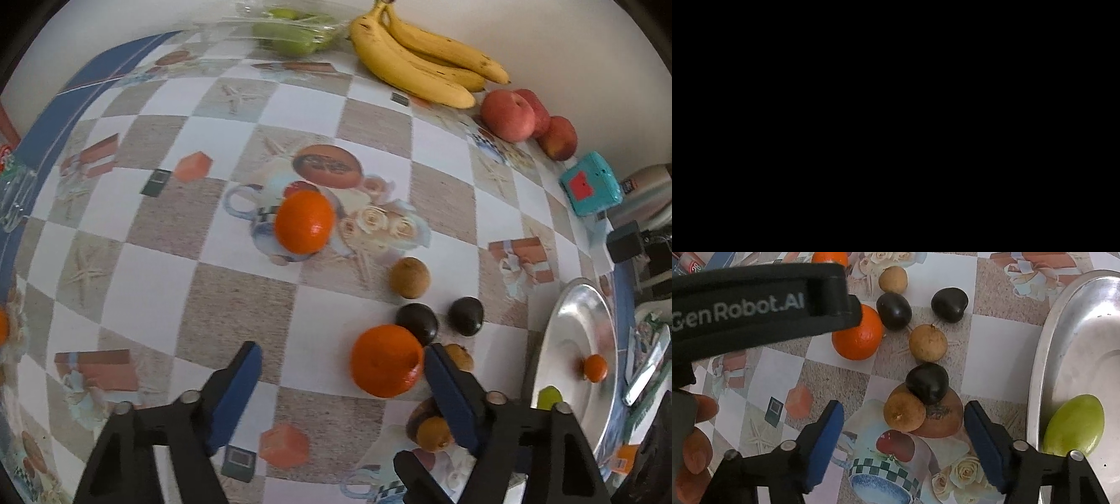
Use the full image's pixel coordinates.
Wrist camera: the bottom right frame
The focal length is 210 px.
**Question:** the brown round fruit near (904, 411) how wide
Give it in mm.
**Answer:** around 26 mm

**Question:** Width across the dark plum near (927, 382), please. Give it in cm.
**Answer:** around 2.6 cm

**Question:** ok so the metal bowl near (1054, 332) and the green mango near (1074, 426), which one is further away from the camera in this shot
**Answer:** the metal bowl

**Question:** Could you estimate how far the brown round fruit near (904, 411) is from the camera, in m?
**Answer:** around 0.120 m

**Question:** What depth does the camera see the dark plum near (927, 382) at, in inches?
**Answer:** around 4.9 in

